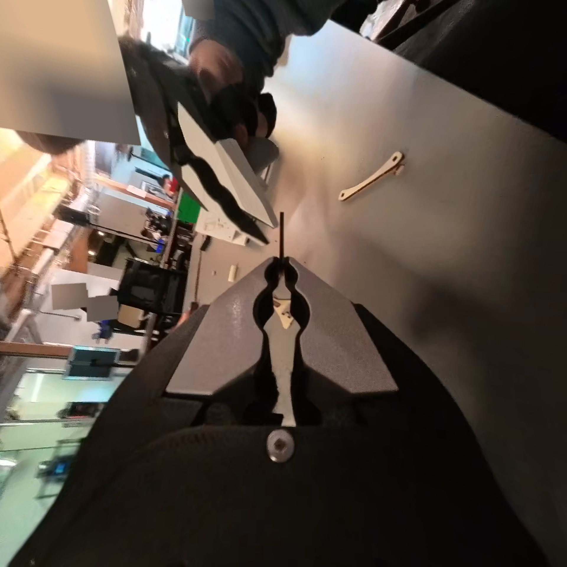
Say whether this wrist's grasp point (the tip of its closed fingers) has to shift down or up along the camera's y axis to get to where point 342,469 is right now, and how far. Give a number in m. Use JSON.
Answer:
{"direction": "down", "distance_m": 0.052}

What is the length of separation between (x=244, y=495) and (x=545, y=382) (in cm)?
10.5

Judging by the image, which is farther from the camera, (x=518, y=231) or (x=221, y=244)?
(x=221, y=244)

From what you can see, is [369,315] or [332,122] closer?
[369,315]

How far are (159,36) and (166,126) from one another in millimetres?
6654

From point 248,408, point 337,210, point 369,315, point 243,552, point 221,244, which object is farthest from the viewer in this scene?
point 221,244

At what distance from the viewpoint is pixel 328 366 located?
2.81 inches

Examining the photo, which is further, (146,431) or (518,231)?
(518,231)

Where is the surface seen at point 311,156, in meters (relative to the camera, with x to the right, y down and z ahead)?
(0.032, -0.145, 0.271)

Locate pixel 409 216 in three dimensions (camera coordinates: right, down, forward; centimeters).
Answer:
(7.6, -4.0, 14.3)

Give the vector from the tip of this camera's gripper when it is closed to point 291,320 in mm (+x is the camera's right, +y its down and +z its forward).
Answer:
(7, 50, 71)

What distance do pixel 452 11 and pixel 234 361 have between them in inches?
64.23

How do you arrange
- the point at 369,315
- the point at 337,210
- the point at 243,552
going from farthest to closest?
the point at 337,210, the point at 369,315, the point at 243,552

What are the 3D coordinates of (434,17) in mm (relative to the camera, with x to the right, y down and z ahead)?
(624, -1101, 985)

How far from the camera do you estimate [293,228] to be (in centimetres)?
26.7

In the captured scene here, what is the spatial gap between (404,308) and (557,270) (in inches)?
2.32

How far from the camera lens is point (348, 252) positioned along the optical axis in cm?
18.0

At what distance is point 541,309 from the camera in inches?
3.41

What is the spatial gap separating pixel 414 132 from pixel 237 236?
31.1 centimetres

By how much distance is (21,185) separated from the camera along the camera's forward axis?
402.8 cm

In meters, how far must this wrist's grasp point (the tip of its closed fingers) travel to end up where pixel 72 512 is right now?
0.129

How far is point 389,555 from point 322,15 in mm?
330

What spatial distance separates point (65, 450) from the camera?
14.833ft

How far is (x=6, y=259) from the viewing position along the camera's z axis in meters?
4.203

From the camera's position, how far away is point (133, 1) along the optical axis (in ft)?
14.163

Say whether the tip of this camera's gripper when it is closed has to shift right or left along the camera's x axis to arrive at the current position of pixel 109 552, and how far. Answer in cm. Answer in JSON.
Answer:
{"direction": "left", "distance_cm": 2.8}

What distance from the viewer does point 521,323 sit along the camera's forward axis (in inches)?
3.56
